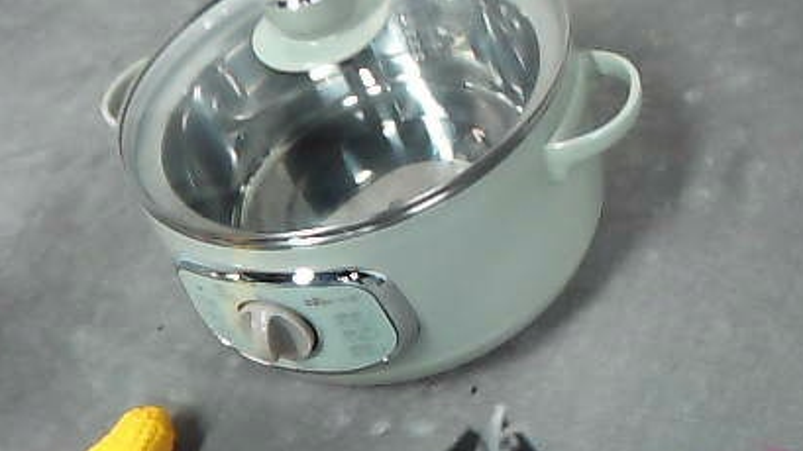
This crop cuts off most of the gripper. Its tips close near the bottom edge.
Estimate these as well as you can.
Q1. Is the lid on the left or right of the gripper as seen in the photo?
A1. left

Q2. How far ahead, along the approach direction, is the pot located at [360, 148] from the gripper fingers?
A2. around 43.8 cm

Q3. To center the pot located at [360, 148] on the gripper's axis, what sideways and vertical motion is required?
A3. 8.8 cm left, 5.4 cm down

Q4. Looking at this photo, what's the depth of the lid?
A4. around 52.8 cm

